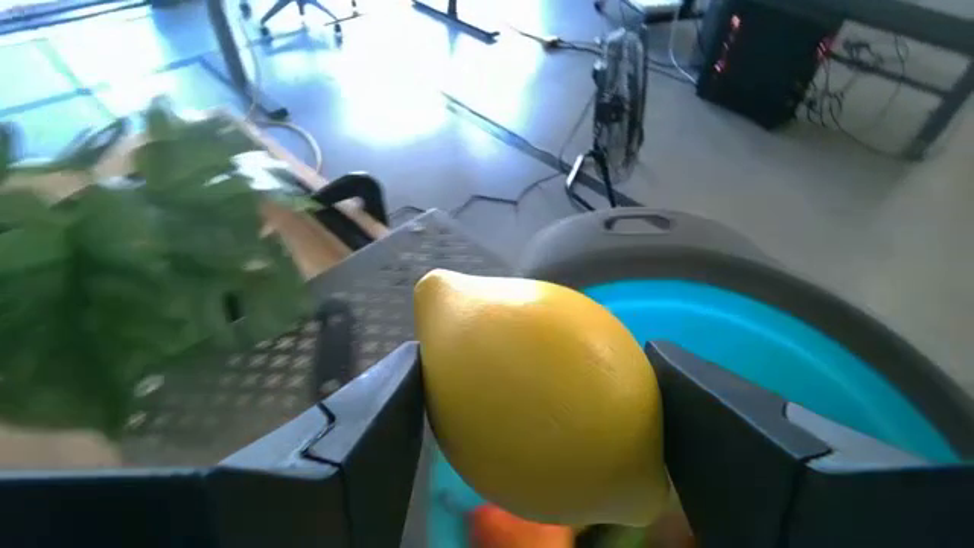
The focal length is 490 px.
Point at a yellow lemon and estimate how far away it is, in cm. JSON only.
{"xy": [539, 379], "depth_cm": 8.4}
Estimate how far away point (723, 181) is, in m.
2.004
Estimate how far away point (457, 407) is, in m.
0.088
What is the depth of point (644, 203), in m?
1.884
